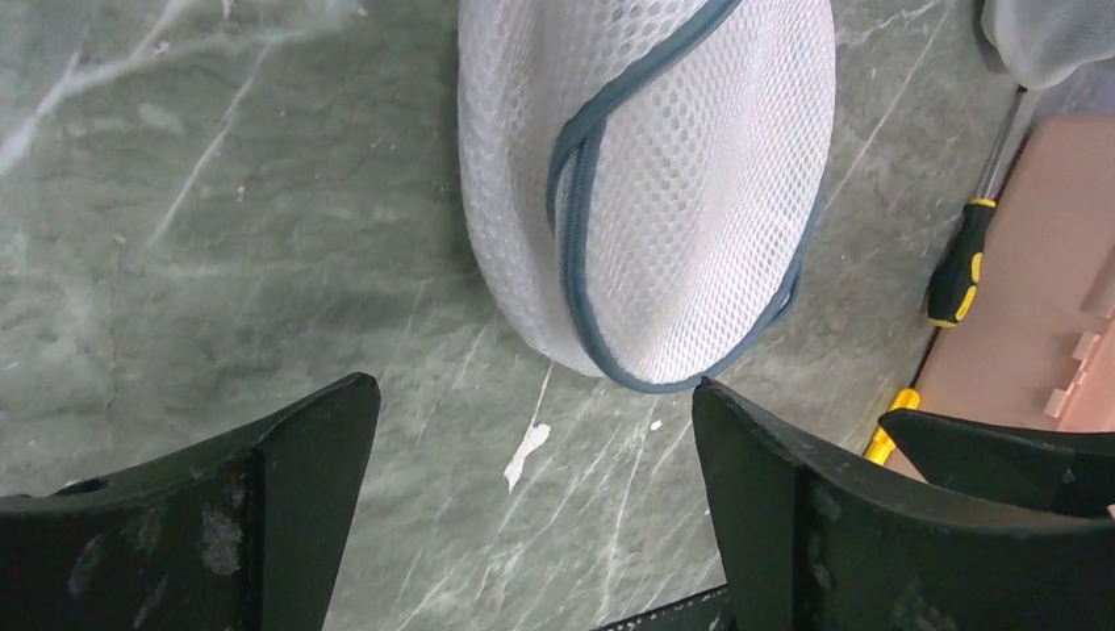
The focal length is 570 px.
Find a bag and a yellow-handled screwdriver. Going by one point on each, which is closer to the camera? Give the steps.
Bag: at (644, 105), depth: about 14.1 cm
Yellow-handled screwdriver: at (953, 281), depth: about 44.7 cm
Compare the depths: 14.1 < 44.7
Closer to the camera: bag
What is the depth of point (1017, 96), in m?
0.438
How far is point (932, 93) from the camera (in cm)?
35.8
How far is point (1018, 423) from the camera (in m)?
0.440
